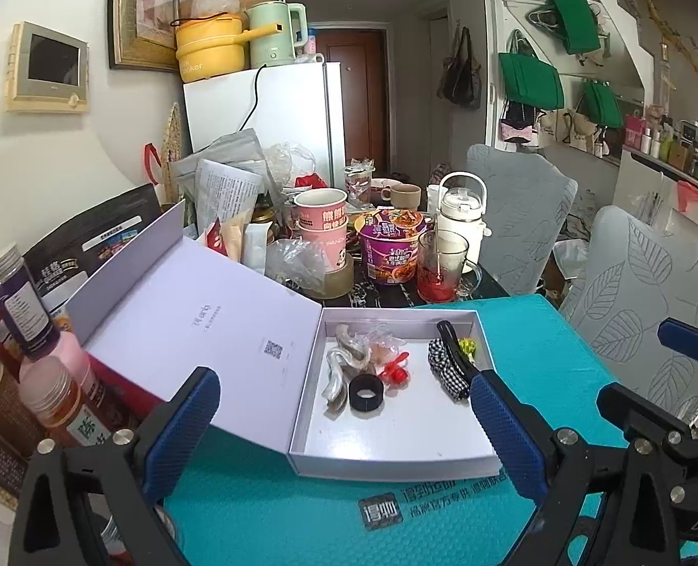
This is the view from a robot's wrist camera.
Quick check: how far is point x=401, y=111 from point x=602, y=320? [metres] Roughly is fine. Answer: 3.5
Quick check: how far is point x=496, y=45 from point x=436, y=172? [metres] Roughly is fine. Answer: 1.2
Quick check: how far is point x=486, y=111 from point x=582, y=292? [metres] Roughly is fine. Answer: 1.6
From where the camera stands, is point x=436, y=172 or point x=594, y=142 closer? Answer: point x=594, y=142
